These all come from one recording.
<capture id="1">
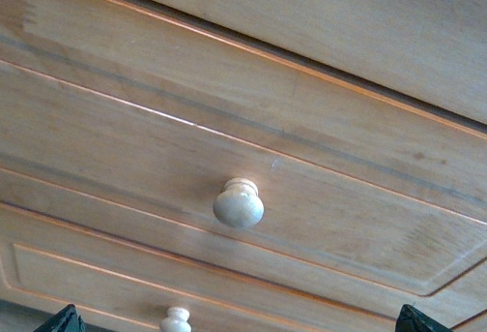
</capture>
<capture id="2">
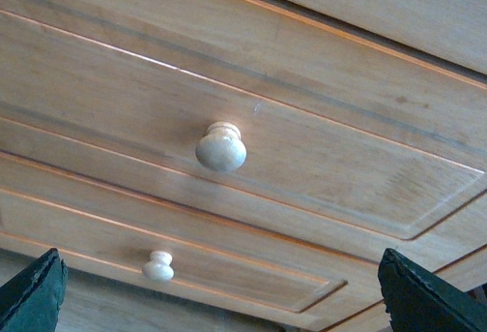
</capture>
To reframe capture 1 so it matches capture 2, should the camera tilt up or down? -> down
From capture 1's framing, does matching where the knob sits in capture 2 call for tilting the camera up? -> no
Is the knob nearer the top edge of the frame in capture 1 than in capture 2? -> no
